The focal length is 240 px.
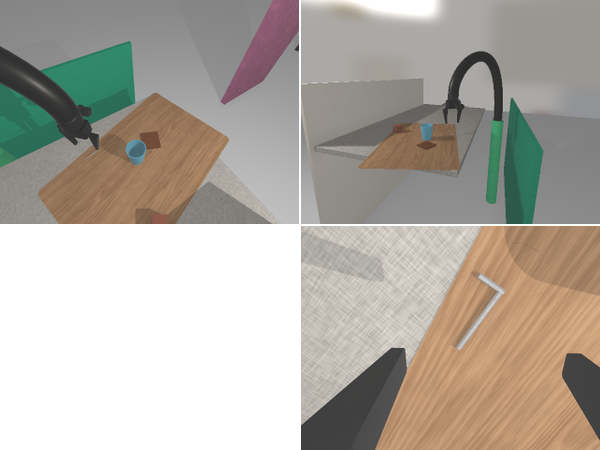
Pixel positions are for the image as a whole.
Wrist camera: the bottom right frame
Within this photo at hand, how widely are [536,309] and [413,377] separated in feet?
0.369

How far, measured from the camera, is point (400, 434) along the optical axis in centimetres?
23.3

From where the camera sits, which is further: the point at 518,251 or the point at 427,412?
the point at 427,412

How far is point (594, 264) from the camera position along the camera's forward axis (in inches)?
6.27

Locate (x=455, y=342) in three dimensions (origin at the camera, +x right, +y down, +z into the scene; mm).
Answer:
(4, 3, 189)

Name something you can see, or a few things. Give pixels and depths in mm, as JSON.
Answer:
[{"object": "hex key", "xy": [486, 309], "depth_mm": 173}]

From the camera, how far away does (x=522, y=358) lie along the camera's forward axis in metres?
0.192

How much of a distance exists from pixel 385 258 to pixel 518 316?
102 mm

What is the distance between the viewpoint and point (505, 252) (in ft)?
0.522

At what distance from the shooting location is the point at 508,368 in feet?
0.646

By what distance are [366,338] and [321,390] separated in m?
0.068

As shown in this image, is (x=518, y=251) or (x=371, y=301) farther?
(x=371, y=301)

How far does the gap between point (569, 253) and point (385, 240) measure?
123mm

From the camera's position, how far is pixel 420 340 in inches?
7.49

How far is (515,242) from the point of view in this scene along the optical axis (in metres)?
0.156

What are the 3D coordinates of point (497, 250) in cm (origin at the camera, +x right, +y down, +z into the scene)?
(3.1, -5.9, 15.9)

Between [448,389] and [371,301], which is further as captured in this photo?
[448,389]

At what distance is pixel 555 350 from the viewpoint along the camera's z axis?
188mm
